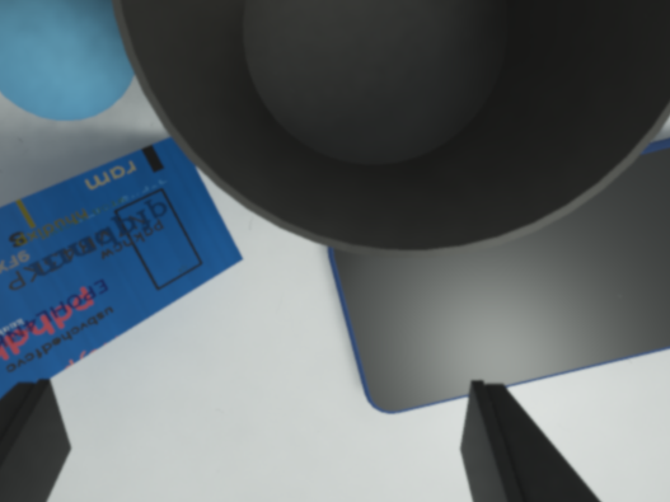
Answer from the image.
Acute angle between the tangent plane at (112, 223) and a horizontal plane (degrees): 41°
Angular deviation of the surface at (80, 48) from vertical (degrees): 54°
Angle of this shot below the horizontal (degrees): 78°
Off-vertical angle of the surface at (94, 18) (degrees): 39°
